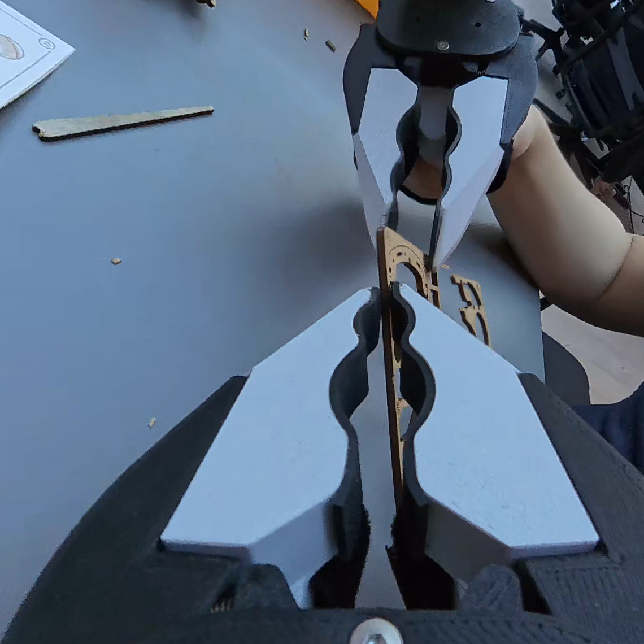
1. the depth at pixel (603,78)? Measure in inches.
77.6 in.
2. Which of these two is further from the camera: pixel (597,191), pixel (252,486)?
Pixel (597,191).
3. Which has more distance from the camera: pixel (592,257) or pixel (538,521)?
Pixel (592,257).
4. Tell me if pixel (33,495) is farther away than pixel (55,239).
No.
